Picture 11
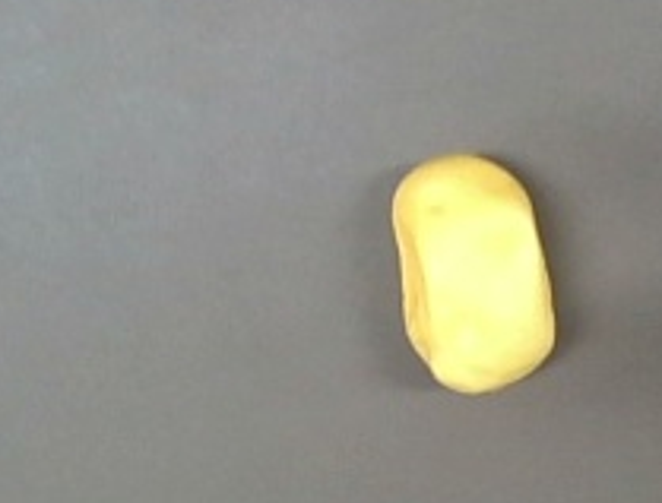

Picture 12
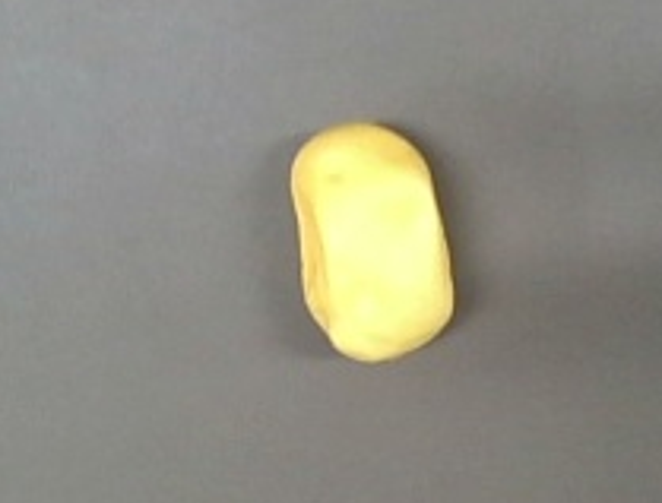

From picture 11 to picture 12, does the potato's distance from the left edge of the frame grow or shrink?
Shrink
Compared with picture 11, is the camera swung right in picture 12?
Yes
